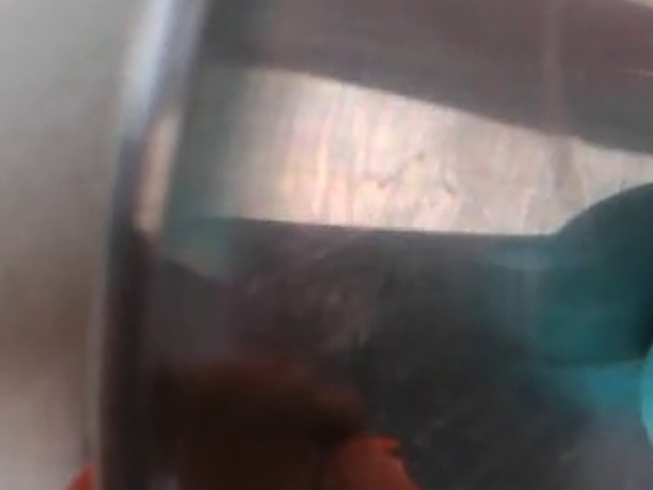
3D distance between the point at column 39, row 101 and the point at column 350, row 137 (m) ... 0.035
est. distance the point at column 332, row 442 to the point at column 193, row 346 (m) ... 0.026
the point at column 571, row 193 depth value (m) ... 0.130
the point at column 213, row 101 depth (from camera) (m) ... 0.098
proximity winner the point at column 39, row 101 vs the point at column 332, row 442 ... point at column 39, row 101
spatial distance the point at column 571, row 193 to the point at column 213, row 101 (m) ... 0.053
